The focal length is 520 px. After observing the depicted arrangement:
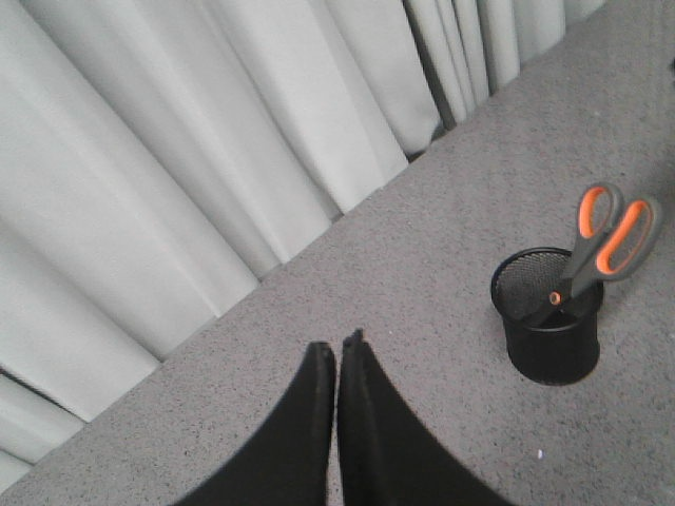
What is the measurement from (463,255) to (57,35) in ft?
1.549

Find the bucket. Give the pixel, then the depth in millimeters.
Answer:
(550, 344), 430 millimeters

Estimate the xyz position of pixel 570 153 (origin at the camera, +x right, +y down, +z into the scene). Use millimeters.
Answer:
(302, -103, 681)

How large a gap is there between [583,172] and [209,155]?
1.489 feet

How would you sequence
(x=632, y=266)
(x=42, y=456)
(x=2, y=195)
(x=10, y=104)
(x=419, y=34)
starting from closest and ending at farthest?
(x=632, y=266)
(x=10, y=104)
(x=2, y=195)
(x=42, y=456)
(x=419, y=34)

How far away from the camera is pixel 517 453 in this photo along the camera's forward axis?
45.0 cm

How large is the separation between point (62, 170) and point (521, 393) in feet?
1.552

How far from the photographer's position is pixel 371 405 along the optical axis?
84 millimetres

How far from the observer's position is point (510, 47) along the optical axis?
2.627ft

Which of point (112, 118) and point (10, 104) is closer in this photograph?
point (10, 104)

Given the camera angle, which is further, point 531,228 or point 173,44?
point 531,228

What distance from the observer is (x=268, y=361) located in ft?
1.983

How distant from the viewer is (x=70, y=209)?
51.1 centimetres

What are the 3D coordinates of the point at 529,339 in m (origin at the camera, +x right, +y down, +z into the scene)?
(0.159, 0.090, 0.435)

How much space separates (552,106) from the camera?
75.4 cm

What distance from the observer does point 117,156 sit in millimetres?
496

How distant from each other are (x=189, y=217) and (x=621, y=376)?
45.6 cm

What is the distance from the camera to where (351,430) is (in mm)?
86
